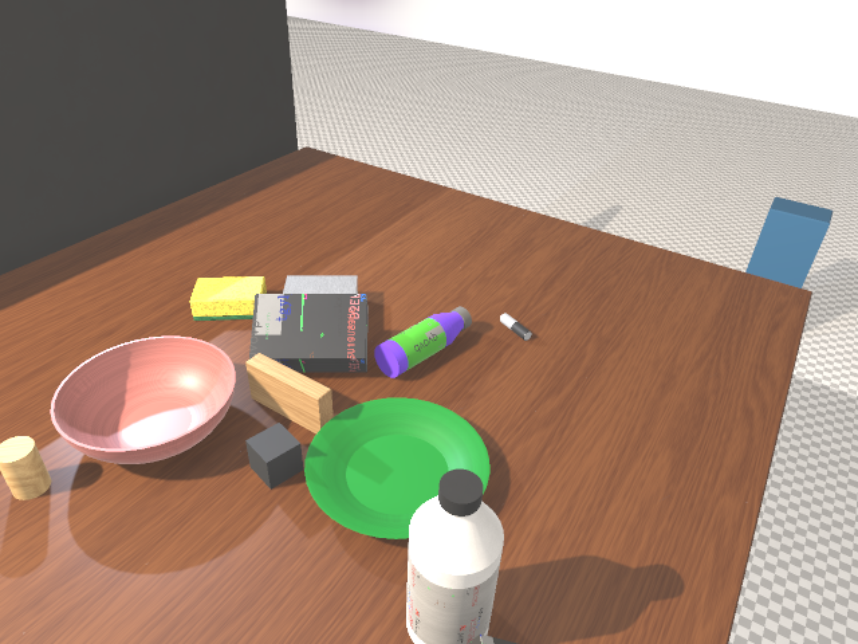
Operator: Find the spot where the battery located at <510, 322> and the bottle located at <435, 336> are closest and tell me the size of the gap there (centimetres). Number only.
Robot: 5.2
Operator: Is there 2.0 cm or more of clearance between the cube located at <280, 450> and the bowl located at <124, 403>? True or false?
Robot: True
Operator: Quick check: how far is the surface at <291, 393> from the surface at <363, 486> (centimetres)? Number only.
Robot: 12.9
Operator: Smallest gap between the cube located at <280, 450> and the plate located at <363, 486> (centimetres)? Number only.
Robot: 0.4
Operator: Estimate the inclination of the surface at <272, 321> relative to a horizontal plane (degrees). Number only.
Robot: 31
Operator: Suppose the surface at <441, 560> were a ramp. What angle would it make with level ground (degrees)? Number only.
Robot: 57
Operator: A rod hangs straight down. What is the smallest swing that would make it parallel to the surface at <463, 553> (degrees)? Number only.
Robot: 33
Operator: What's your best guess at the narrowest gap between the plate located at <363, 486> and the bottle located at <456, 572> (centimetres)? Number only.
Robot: 3.3
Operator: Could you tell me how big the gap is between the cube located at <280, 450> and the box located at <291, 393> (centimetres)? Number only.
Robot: 3.6
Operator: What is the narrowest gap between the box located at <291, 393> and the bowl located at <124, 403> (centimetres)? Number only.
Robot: 1.4
